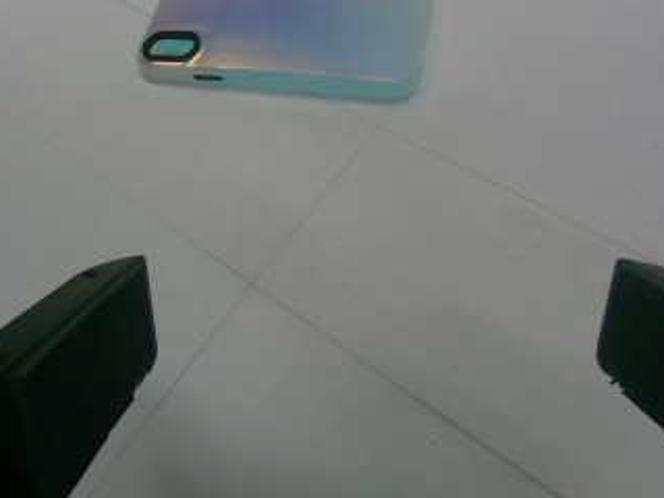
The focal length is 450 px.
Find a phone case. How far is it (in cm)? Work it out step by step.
Position in the image: (335, 46)
Edges: (140, 49), (424, 49)
Span in pixels = 424 - 140 = 284 px
Physical span ≈ 14.5 cm
Depth = focal length * physical span / span in pixels = 450 * 14.5 / 284 = 23.0 cm
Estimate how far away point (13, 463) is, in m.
0.059
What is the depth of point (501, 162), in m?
0.195
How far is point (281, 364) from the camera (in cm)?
17.3
